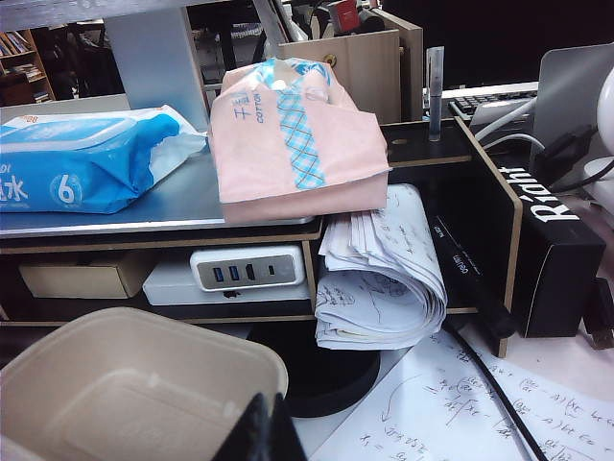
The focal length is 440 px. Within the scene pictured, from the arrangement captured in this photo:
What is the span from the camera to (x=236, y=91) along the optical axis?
0.29 meters

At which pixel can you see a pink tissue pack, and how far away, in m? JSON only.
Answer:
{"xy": [298, 133], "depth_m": 0.270}

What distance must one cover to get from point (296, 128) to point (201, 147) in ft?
0.51

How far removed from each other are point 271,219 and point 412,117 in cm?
26.6

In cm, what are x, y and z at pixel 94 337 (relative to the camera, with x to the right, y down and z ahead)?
(-16.0, 8.0, 32.3)

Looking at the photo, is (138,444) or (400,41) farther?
(400,41)

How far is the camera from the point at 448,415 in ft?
0.91

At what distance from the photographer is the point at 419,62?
442 mm

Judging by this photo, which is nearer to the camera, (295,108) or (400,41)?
(295,108)

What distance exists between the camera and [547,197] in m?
0.34

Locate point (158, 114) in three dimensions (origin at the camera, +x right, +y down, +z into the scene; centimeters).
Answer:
(-12.5, -9.3, 35.5)

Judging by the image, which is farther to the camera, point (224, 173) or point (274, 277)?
point (274, 277)

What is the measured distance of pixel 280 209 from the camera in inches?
10.38

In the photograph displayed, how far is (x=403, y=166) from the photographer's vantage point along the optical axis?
0.36 meters

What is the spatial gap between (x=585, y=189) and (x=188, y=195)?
41.9 cm

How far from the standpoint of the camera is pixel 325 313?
28.2 centimetres

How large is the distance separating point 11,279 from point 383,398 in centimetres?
30.2

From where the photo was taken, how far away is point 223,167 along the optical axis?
0.849 ft
